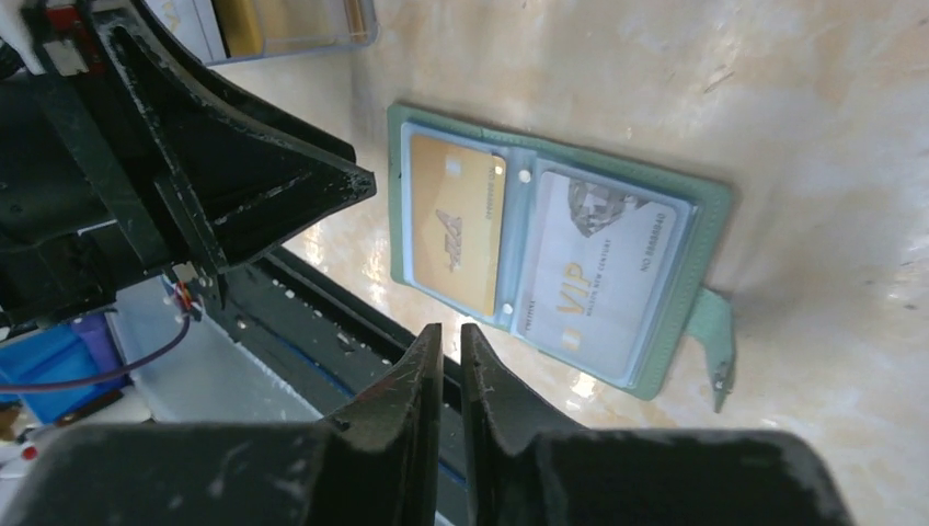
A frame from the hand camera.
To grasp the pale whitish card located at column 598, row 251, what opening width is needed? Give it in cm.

About 5.5 cm

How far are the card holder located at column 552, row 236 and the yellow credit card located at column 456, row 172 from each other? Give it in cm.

About 5.4 cm

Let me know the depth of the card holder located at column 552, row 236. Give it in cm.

About 20.3 cm

